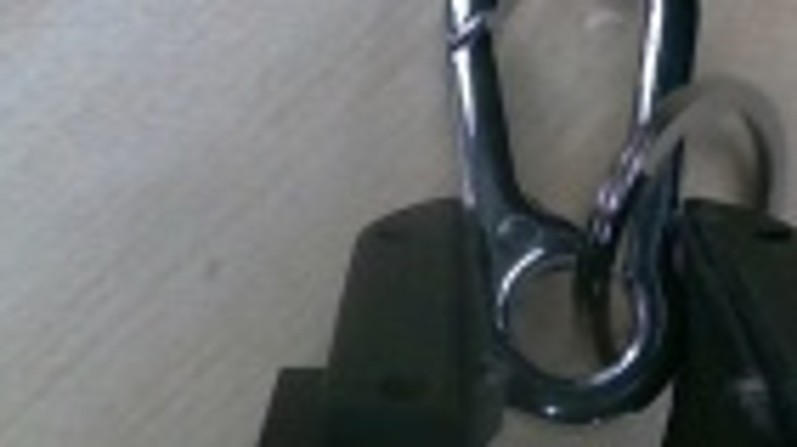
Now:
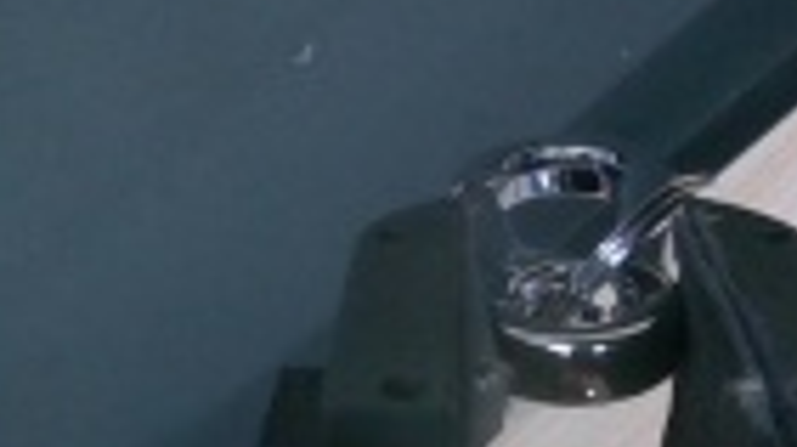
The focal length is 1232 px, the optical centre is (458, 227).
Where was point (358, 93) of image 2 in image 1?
out of view
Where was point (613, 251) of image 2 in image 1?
moved
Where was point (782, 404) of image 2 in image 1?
on the gripper
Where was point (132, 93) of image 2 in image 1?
out of view
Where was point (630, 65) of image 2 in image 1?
out of view
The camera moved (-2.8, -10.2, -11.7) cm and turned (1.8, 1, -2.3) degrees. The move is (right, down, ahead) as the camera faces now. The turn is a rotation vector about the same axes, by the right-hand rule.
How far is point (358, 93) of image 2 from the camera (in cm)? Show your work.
Same point in image 1: out of view, so can't triangulate
Estimated depth ≈ 22.3 cm
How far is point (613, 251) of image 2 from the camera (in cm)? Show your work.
Same point in image 1: it moved, so can't triangulate
Estimated depth ≈ 10.5 cm
